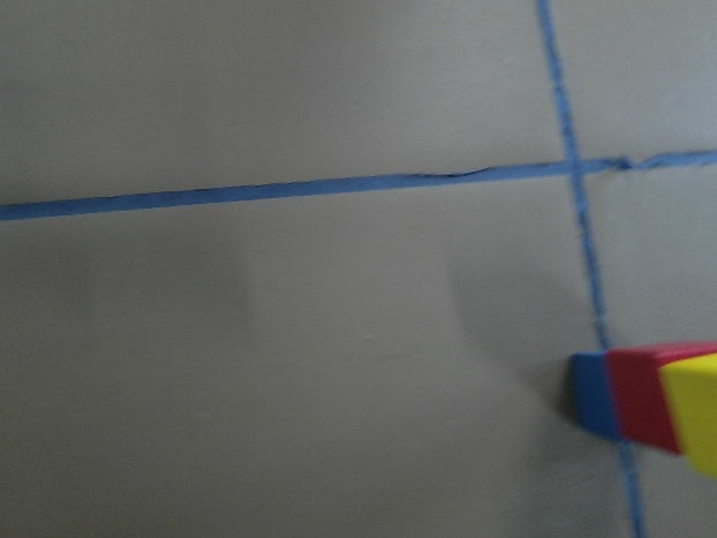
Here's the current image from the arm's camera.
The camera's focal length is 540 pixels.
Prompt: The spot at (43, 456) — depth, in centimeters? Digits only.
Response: 31.9

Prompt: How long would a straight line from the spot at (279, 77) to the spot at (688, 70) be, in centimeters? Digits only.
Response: 28.8

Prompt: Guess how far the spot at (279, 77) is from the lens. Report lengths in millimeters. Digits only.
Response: 356

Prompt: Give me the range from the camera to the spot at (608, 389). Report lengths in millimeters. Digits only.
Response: 309

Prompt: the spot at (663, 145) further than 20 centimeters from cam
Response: Yes.

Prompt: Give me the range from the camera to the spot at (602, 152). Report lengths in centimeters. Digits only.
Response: 36.8

